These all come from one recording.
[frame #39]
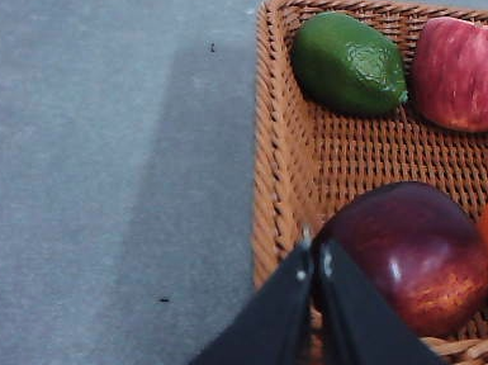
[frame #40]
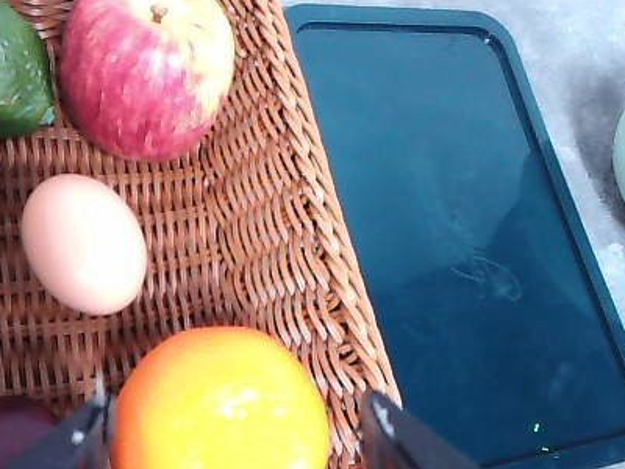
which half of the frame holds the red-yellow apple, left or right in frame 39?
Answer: Right
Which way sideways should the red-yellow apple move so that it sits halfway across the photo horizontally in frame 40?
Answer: Right
